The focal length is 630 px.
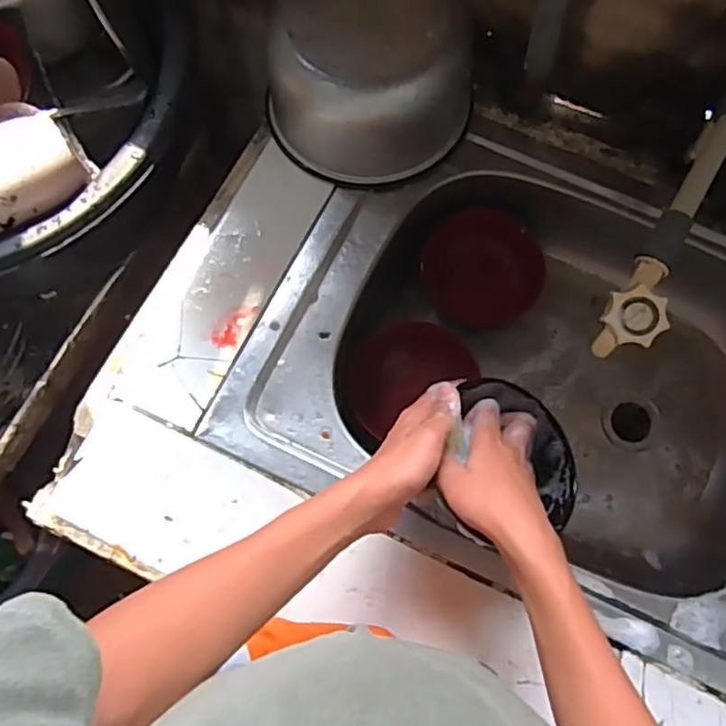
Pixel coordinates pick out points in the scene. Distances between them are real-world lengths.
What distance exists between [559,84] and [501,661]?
62.5cm

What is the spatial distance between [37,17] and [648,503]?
0.86 meters

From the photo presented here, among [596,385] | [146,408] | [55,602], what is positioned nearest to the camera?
[55,602]

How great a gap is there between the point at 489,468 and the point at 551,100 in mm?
485

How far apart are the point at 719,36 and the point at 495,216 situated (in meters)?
0.28

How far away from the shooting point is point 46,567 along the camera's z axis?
3.751 ft

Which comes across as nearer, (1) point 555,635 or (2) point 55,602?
(2) point 55,602

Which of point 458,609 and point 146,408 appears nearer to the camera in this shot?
point 458,609

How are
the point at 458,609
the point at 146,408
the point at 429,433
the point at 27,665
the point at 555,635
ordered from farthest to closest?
the point at 146,408 > the point at 458,609 > the point at 429,433 > the point at 555,635 > the point at 27,665

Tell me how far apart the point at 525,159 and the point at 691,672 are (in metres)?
0.54

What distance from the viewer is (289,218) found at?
69.7cm

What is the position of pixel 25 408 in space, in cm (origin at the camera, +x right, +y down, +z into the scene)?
(-42.2, 5.7, 83.2)

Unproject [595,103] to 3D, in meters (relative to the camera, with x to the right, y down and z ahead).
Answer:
(0.279, -0.312, 0.734)

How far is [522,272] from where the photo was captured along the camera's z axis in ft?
2.39

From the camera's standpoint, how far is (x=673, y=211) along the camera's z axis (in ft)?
1.80

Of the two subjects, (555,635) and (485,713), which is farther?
(555,635)

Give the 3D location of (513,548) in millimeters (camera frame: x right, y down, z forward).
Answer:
(104, 127, 433)

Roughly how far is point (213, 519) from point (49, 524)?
15.7 cm

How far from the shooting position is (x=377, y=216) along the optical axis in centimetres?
69.6

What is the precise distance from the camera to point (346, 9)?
621mm

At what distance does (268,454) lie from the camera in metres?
0.62

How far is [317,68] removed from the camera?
2.012 feet

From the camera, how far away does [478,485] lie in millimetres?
470
